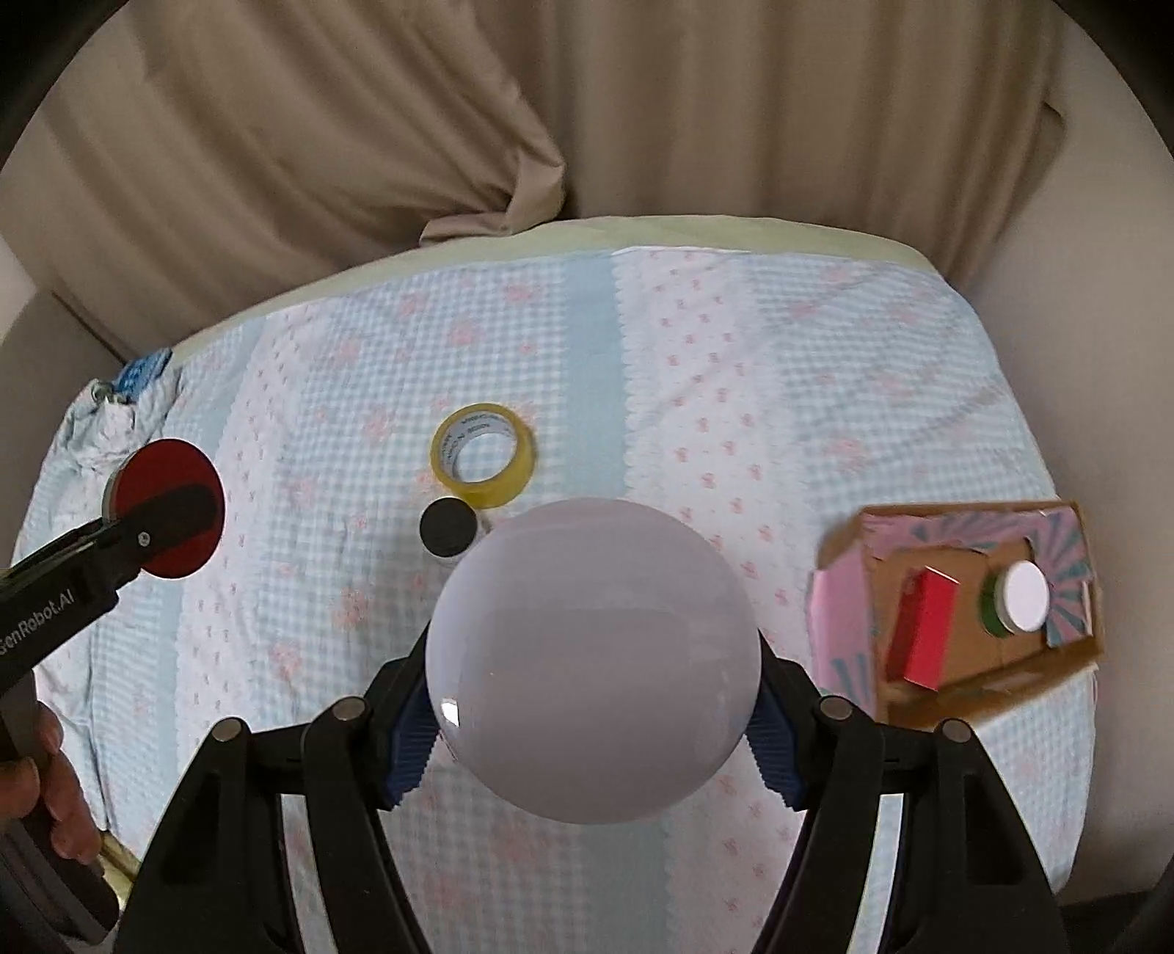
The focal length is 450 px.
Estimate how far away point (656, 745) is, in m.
0.08
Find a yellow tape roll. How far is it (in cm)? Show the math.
Position in the image: (470, 422)
Edge pixels: (453, 492), (516, 414)
Span in the image = √((516 − 453)² + (492 − 414)²) = 100 px
Physical span ≈ 9.2 cm
Depth = focal length × physical span / span in the image = 450 × 9.2 / 100 = 41.4 cm
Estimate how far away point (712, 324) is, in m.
0.47
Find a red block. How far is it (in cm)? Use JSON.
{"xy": [927, 597], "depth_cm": 29.6}
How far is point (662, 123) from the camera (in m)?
0.48
